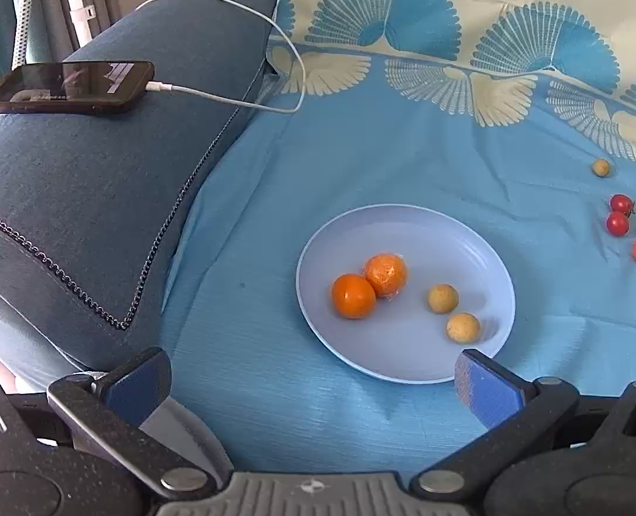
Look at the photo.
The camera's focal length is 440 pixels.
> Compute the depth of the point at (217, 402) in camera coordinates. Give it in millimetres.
327
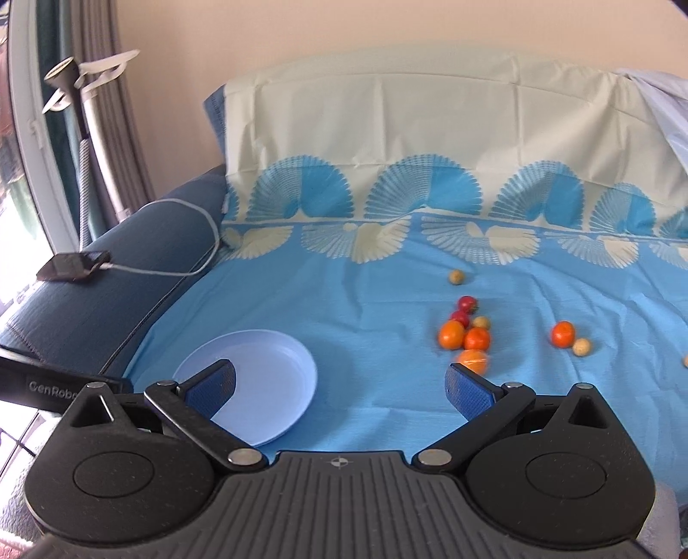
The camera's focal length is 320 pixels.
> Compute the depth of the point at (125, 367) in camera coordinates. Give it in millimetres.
421
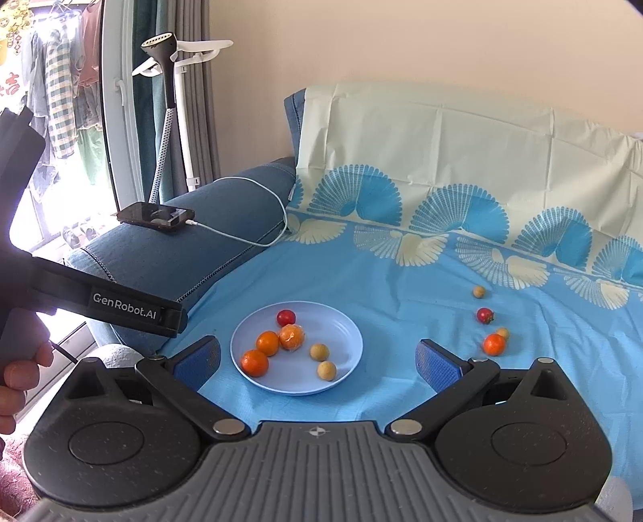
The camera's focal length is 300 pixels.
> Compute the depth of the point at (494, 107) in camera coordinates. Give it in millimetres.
604
